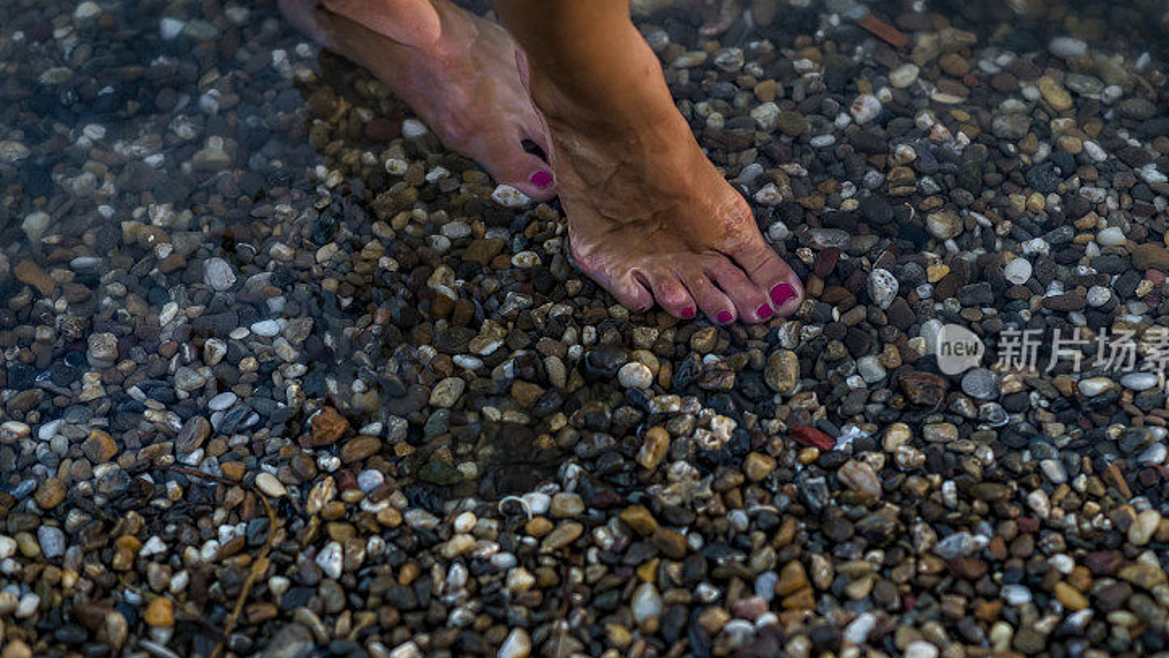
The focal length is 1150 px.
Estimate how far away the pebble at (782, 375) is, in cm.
214.8
